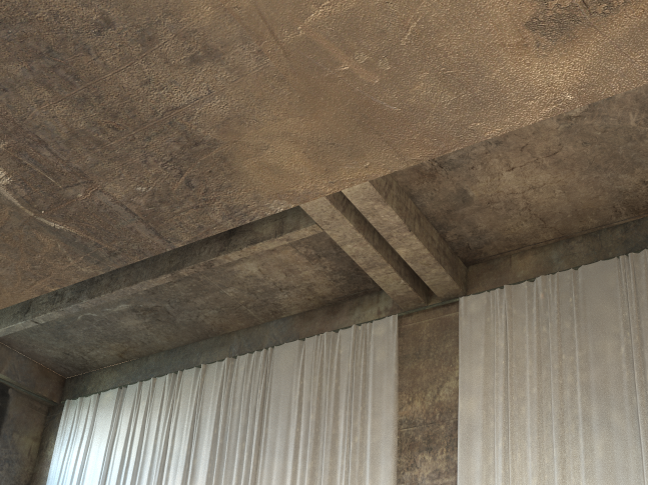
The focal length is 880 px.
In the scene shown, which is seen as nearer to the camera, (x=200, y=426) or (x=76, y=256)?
(x=76, y=256)

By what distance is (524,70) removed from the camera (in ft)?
11.4

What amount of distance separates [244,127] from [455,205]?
9279 millimetres

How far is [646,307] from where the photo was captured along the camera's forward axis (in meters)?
11.7

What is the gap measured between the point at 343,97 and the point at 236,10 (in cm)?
55

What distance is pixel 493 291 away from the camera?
13296mm

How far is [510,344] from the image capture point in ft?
41.2

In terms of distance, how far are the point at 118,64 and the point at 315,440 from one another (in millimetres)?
10683

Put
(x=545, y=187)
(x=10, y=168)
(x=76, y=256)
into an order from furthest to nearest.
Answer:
(x=545, y=187) → (x=76, y=256) → (x=10, y=168)

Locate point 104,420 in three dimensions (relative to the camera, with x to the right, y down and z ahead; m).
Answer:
(-4.21, 3.41, 16.79)

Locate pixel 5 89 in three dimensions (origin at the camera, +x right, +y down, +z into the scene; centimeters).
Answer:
(-130, -61, 382)

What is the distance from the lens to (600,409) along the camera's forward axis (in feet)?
36.9

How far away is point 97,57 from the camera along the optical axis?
3.63 metres

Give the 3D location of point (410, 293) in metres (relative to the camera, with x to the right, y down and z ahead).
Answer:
(1.35, 0.80, 13.84)

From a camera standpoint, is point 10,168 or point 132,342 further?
point 132,342

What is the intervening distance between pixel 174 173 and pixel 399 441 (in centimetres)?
954

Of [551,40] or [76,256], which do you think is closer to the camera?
[551,40]

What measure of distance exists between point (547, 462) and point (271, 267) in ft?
18.3

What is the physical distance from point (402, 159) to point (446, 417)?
30.7 feet

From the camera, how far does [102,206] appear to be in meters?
4.40

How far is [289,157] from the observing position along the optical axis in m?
4.00

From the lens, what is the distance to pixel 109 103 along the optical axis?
383cm

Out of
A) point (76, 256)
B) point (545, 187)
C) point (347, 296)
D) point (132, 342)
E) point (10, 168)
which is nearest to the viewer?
point (10, 168)
